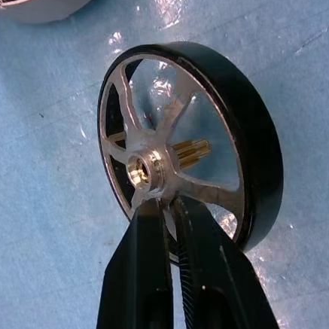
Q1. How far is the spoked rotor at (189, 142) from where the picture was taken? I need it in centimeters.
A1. approx. 12.2 cm

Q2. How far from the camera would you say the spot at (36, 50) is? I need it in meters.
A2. approx. 0.149 m

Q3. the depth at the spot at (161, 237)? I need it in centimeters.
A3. approx. 7.4 cm

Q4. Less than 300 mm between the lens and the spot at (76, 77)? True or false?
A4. true

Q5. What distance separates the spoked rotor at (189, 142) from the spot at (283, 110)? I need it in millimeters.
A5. approx. 47 mm

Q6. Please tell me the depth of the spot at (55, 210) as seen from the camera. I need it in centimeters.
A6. approx. 16.8 cm

